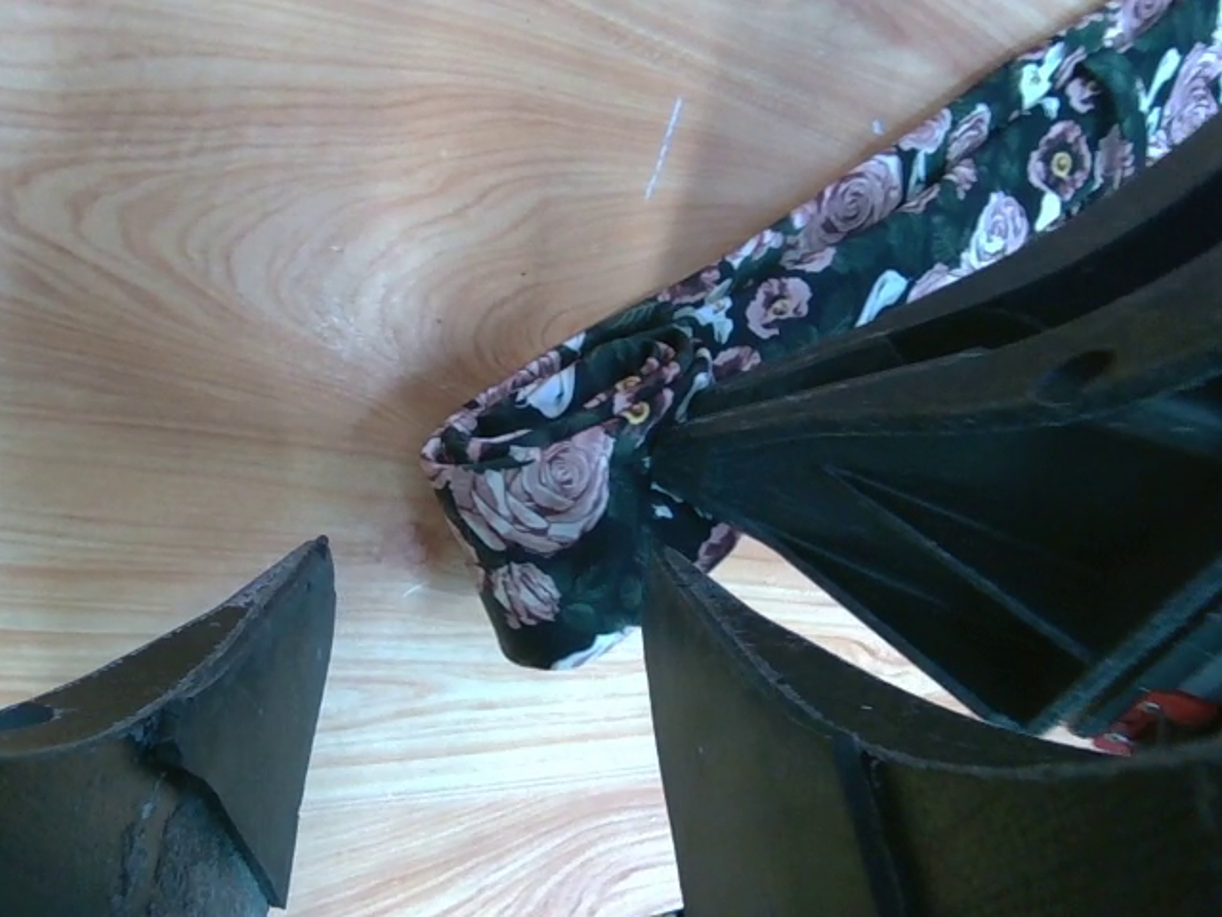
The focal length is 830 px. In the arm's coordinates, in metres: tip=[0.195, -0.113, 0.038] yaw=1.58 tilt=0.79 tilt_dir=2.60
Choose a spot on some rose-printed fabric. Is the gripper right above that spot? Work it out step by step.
Rose-printed fabric: at (1085, 109)
Going straight down, the gripper lands at: (467, 549)
Gap right in the picture: about 0.202 m
Gap up in the picture: about 0.099 m
Picture right, in the arm's axes = (cos(yaw), sin(yaw)) = (cos(1.58), sin(1.58)) = (-0.009, 1.000)
Picture up, in the arm's axes = (-sin(yaw), cos(yaw)) = (-1.000, -0.009)
Move = gap right * picture right + gap up * picture up = 0.202 * (-0.009, 1.000) + 0.099 * (-1.000, -0.009) = (-0.101, 0.201) m
Goal = tip + move = (0.195, -0.113) + (-0.101, 0.201) = (0.094, 0.088) m
Distance to move = sqrt((-0.101)^2 + 0.201^2) = 0.225 m
Lined up (within 0.02 m)? 0.225 >= 0.02, so no
